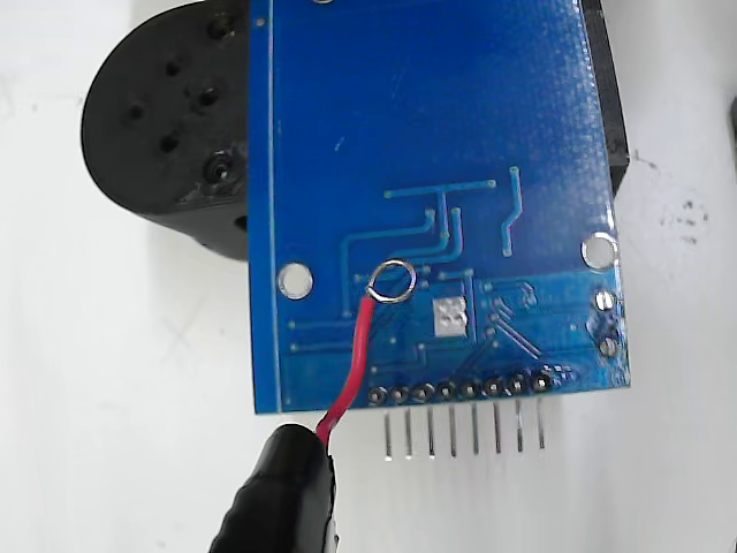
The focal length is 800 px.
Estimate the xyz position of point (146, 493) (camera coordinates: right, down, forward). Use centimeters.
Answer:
(-8.9, 7.9, 26.9)

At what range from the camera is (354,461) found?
25.8cm

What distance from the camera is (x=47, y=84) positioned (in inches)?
11.95

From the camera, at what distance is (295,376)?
182 millimetres

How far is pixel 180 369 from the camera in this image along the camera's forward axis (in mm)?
273

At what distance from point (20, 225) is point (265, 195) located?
0.535 ft

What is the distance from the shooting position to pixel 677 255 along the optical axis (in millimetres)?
248

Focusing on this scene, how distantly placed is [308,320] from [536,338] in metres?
0.052

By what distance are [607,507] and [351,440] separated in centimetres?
8.8

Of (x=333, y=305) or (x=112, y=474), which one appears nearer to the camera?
(x=333, y=305)

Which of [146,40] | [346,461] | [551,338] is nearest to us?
[551,338]

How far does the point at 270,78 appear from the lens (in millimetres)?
193

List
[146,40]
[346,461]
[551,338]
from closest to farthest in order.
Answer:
[551,338] → [146,40] → [346,461]

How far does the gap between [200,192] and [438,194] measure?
62mm

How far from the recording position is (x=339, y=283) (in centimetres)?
18.4

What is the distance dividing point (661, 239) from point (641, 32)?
0.252 ft

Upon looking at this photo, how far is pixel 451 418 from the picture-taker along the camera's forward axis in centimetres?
25.5

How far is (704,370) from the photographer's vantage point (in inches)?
9.49

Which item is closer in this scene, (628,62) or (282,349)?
(282,349)

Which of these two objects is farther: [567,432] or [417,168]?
[567,432]

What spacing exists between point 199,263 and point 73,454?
91mm

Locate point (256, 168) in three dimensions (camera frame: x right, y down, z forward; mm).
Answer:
(-33, -27, 191)

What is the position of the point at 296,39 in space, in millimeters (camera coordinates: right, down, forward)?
(-24, -61, 193)
